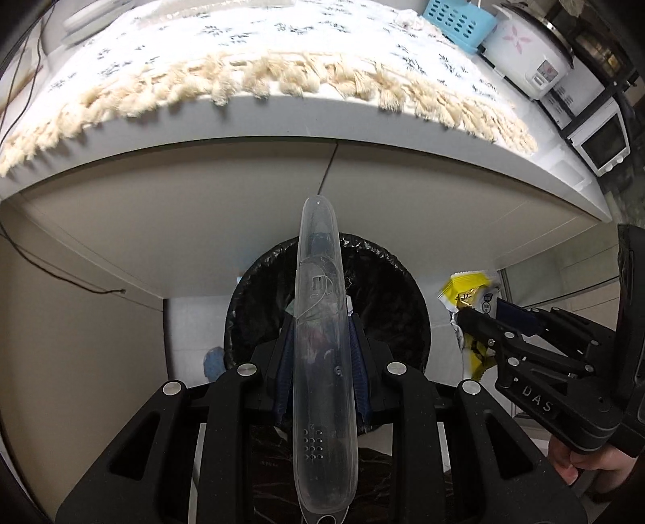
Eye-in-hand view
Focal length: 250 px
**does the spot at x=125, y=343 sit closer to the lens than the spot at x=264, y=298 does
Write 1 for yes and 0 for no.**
0

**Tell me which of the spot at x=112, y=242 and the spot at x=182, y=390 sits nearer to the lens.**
the spot at x=182, y=390

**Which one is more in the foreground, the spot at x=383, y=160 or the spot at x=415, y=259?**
the spot at x=383, y=160

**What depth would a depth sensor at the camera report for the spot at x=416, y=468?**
roughly 39 mm

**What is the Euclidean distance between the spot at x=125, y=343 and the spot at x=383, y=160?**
roughly 655 mm

